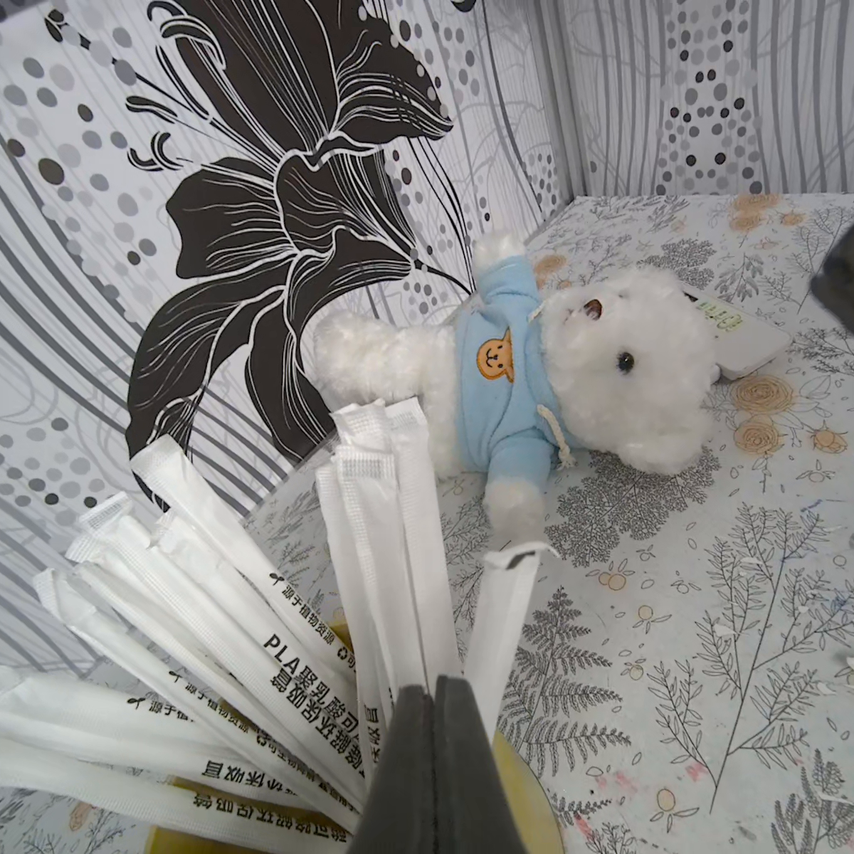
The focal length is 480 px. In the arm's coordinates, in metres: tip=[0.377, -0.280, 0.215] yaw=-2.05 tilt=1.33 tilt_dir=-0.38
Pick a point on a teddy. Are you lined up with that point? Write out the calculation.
Teddy: at (583, 366)
Going straight down, the gripper lands: below the picture
Error right in the picture ≈ 0.066 m
Error up in the picture ≈ 0.224 m
Picture right, in the arm's axes = (cos(yaw), sin(yaw)) = (cos(-2.05), sin(-2.05)) = (-0.461, -0.887)
Picture up, in the arm's axes = (-sin(yaw), cos(yaw)) = (0.887, -0.461)
Move = error right · picture right + error up · picture up = 0.066 · (-0.461, -0.887) + 0.224 · (0.887, -0.461) = (0.168, -0.162) m
Goal = tip + move = (0.377, -0.280) + (0.168, -0.162) = (0.545, -0.442) m
Length of the move = √(0.168² + (-0.162)²) = 0.233 m
Lined up (within 0.02 m)? 0.233 ≥ 0.02, so no
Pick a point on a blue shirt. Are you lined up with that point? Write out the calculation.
Blue shirt: at (507, 440)
Going straight down, the gripper lands: below the picture
Error right in the picture ≈ 0.004 m
Error up in the picture ≈ 0.218 m
Picture right, in the arm's axes = (cos(yaw), sin(yaw)) = (cos(-2.05), sin(-2.05)) = (-0.461, -0.887)
Picture up, in the arm's axes = (-sin(yaw), cos(yaw)) = (0.887, -0.461)
Move = error right · picture right + error up · picture up = 0.004 · (-0.461, -0.887) + 0.218 · (0.887, -0.461) = (0.192, -0.104) m
Goal = tip + move = (0.377, -0.280) + (0.192, -0.104) = (0.569, -0.384) m
Length of the move = √(0.192² + (-0.104)²) = 0.218 m
Lined up (within 0.02 m)? 0.218 ≥ 0.02, so no
